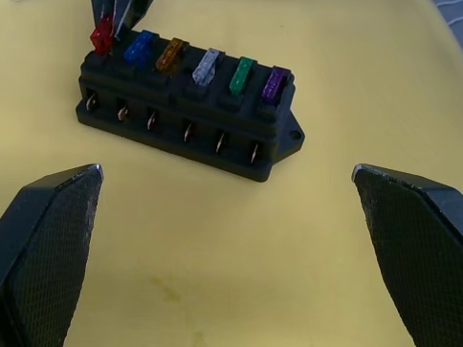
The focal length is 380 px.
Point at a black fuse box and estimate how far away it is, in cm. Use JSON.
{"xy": [238, 134], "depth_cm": 16.0}
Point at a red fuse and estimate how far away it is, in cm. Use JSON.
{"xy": [100, 37], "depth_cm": 16.3}
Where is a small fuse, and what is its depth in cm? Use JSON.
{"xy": [203, 75], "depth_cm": 15.9}
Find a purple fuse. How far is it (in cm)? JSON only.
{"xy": [271, 91], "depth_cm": 15.7}
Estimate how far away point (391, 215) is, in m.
0.084
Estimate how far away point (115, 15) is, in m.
0.159
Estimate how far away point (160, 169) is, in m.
0.179
